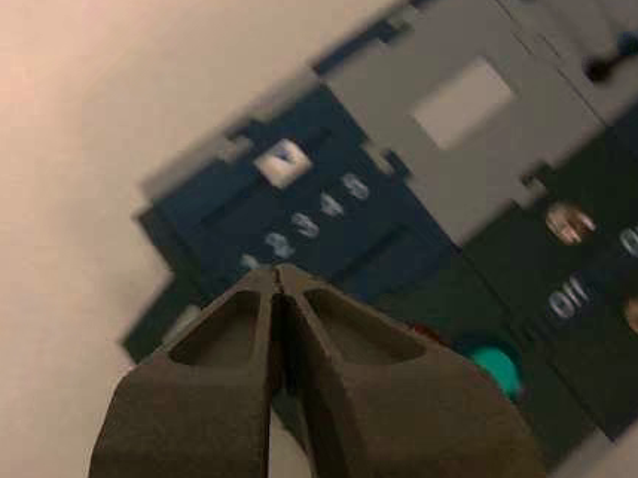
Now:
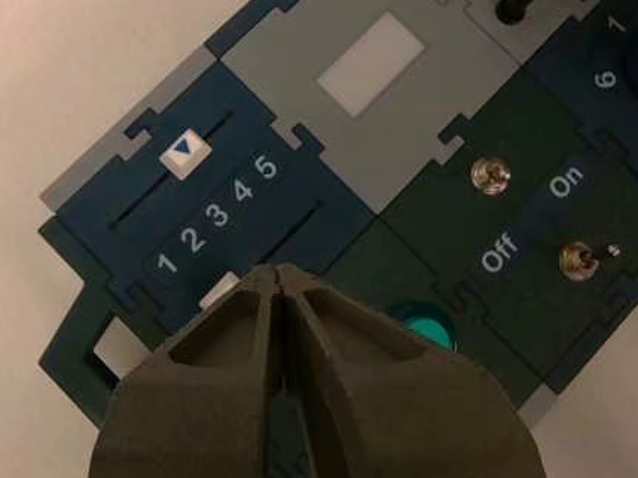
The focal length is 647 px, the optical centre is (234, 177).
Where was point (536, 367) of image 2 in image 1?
[593, 411]
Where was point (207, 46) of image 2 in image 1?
[309, 65]
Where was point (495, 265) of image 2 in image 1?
[564, 309]
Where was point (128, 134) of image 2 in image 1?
[229, 138]
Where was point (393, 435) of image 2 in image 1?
on the gripper
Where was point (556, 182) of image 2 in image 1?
[629, 237]
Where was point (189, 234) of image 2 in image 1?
[276, 239]
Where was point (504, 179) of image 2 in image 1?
[580, 228]
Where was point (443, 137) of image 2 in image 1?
[525, 180]
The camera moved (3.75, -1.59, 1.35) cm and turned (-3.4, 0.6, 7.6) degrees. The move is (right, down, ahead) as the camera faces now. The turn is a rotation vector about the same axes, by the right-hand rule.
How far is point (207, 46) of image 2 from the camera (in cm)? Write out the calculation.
In image 1: (309, 65)
Lens distortion: small
With the camera's turn undone = (309, 65) rotated by (3.4, -0.6, -7.6) degrees = (285, 17)
Parallax in x = 285 - 207 = 78 px
Pixels from centre = 285 - 234 = 51 px
Depth = (focal length * move right - pixels from centre * move ahead) / parallax = (647 * 3.75 - 51 * 1.35) / 78 = (2426.25 - 68.85) / 78 = 2357.4 / 78 = 30.2 cm
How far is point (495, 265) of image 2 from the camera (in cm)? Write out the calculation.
In image 1: (564, 309)
Lens distortion: small
With the camera's turn undone = (564, 309) rotated by (3.4, -0.6, -7.6) degrees = (565, 225)
Parallax in x = 565 - 495 = 70 px
Pixels from centre = 565 - 234 = 331 px
Depth = (focal length * move right - pixels from centre * move ahead) / parallax = (647 * 3.75 - 331 * 1.35) / 70 = (2426.25 - 446.85) / 70 = 1979.4 / 70 = 28.3 cm
